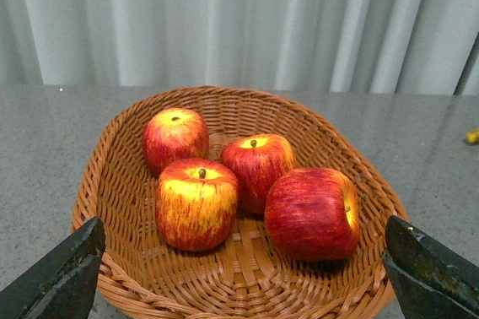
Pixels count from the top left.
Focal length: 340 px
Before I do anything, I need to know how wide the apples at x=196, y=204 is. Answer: Somewhere near 6.2 centimeters.
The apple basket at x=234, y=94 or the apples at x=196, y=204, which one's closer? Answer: That's the apples.
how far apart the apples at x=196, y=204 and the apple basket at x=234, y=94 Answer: Roughly 23.6 centimeters in a straight line.
